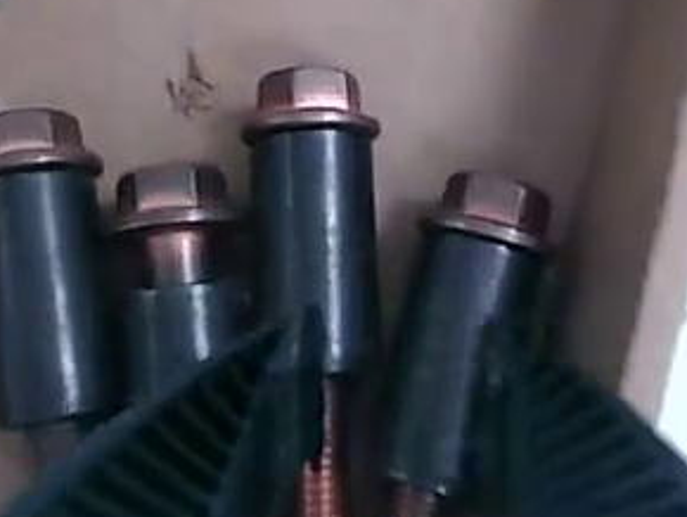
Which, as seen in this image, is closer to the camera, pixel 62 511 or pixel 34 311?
pixel 62 511

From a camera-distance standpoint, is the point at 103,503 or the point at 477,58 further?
the point at 477,58

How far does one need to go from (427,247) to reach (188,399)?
2.09 inches

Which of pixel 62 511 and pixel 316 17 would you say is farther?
pixel 316 17

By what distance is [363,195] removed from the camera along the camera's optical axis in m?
0.154

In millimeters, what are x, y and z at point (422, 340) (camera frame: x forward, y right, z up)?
(152, 11, -12)

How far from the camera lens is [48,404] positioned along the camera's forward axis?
15.0 centimetres

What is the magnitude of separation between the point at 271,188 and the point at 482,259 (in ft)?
0.105

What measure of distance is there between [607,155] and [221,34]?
66 millimetres

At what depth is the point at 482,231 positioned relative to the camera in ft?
0.495

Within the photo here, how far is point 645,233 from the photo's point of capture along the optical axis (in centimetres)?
13.2

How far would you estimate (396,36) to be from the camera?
17.5 centimetres

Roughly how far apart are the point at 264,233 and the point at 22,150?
36 millimetres

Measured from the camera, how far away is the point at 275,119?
0.153 metres

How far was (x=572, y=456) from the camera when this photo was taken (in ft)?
0.341

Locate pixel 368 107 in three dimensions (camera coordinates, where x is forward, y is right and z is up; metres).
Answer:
(0.173, 0.004, 0.025)

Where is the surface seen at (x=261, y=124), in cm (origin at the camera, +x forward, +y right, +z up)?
(15.4, -1.2, 1.9)

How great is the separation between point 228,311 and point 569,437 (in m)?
0.061

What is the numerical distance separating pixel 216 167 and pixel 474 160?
0.042 metres

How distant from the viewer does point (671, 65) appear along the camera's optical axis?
13.9 centimetres

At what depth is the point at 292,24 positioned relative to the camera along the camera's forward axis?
0.176 meters
